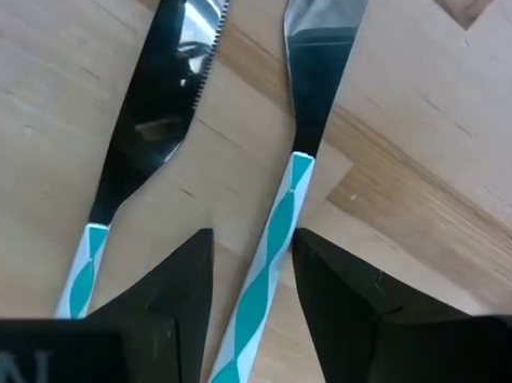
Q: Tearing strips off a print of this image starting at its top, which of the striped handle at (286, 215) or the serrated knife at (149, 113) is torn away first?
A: the serrated knife
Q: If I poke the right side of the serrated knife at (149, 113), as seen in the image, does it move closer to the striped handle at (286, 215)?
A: no
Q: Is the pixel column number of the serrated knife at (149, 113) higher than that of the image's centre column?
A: no
